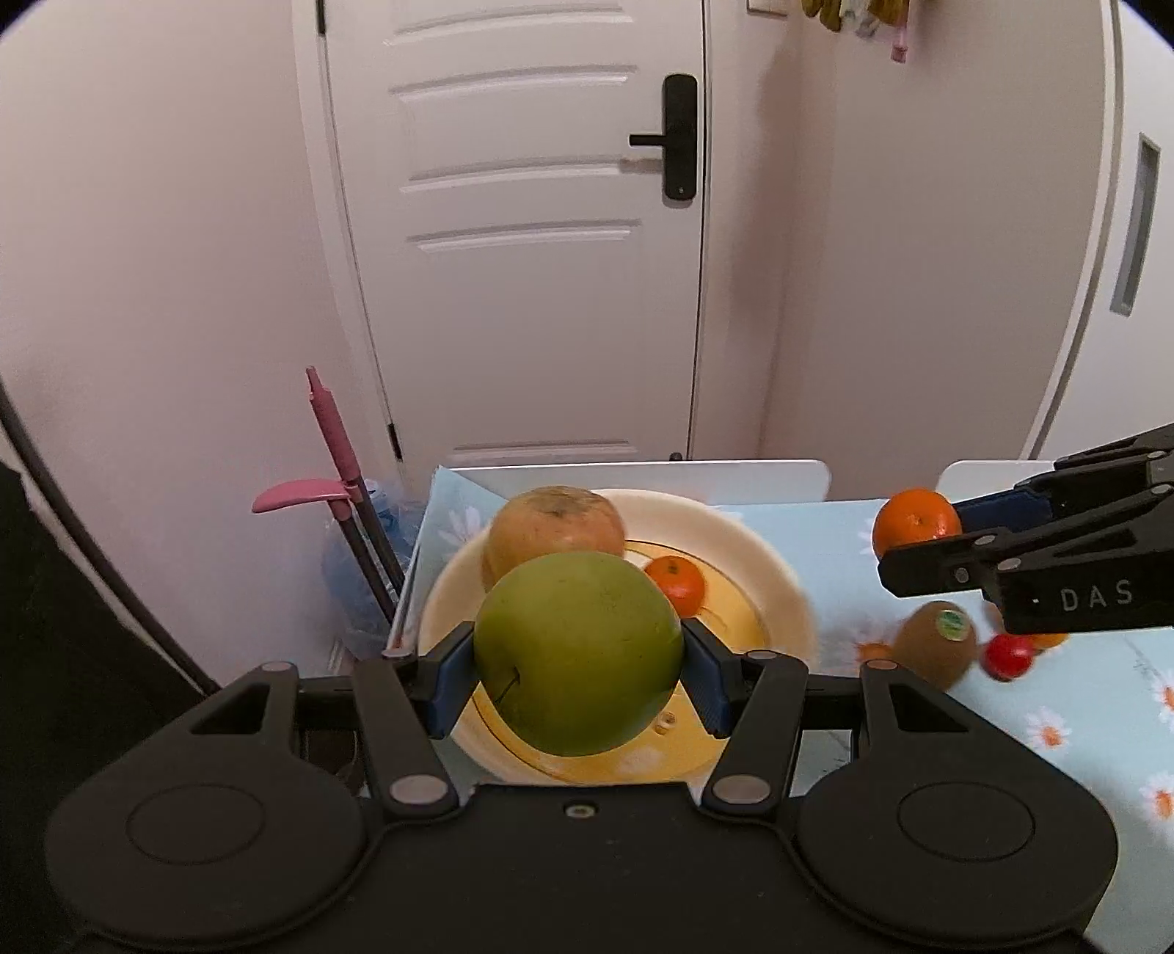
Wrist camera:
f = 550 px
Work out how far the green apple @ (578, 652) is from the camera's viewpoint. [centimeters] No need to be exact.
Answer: About 12 centimetres.
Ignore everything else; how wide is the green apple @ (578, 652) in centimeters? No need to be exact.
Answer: About 5 centimetres.
